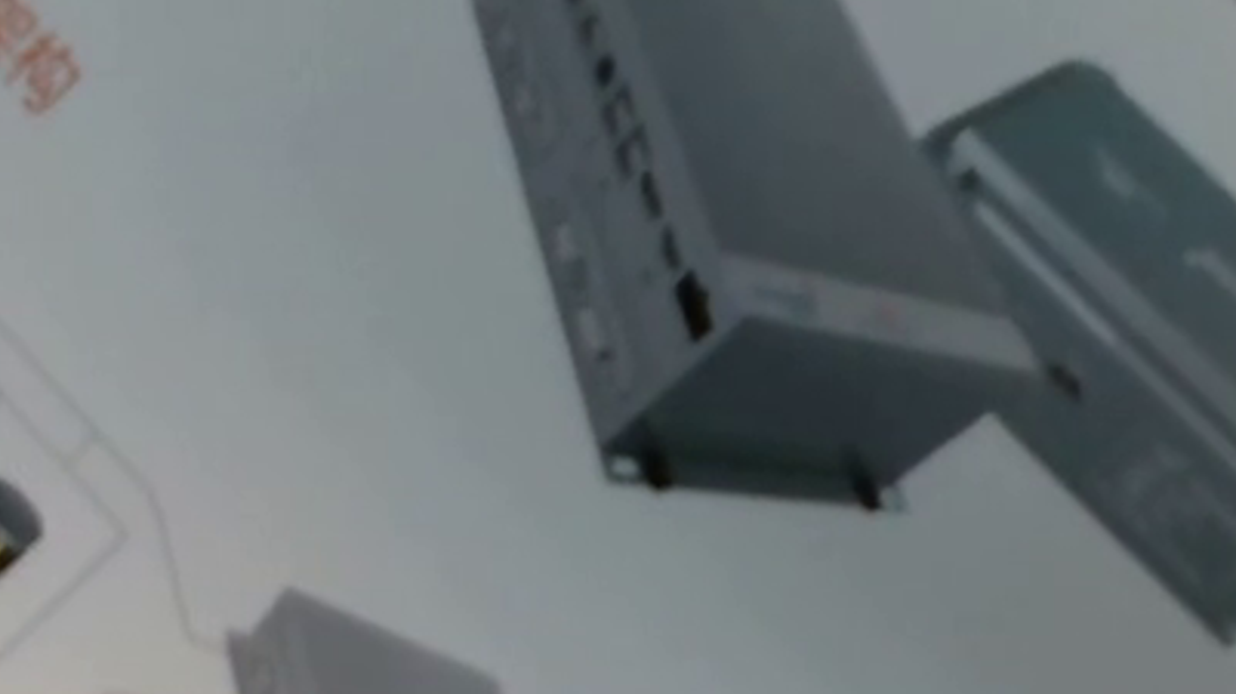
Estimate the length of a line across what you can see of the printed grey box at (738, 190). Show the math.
True span ≈ 3.0 cm
Opposite edges: (556, 304), (889, 97)
Apparent span = √((889 - 556)² + (304 - 97)²) = 392 px
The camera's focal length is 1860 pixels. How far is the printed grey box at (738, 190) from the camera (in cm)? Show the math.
Depth = focal length · true span / apparent span = 1860 · 3.0 / 392 = 14.2 cm
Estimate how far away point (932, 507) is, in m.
0.14
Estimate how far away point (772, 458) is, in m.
0.14
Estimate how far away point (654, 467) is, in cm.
14.3
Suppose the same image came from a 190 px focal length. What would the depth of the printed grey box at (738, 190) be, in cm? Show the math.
Depth = focal length · true span / apparent span = 190 · 3.0 / 392 = 1.5 cm
